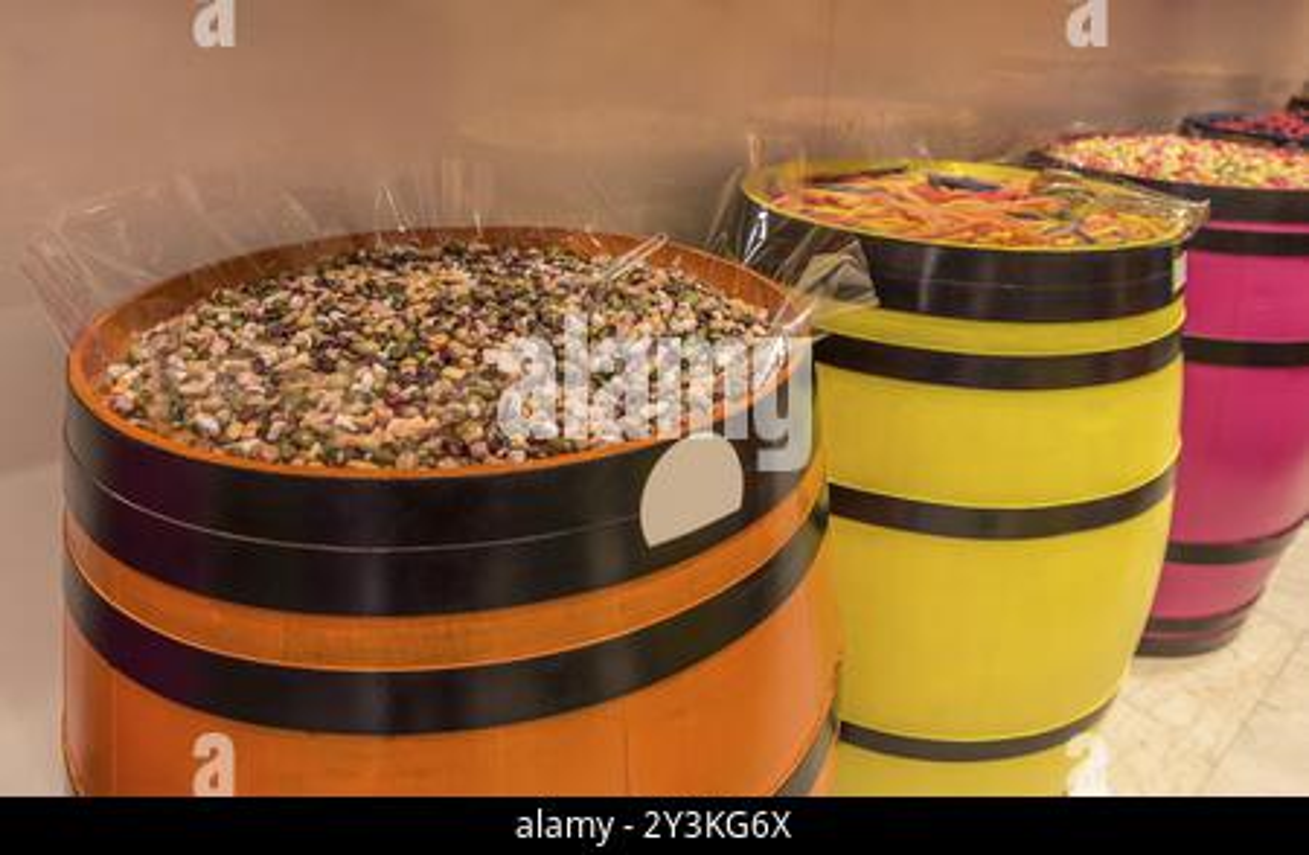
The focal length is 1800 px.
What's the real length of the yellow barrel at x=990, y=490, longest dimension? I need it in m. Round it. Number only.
0.7
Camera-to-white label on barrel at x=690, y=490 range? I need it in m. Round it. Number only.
1.4
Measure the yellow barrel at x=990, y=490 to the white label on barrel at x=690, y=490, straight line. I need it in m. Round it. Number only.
0.7
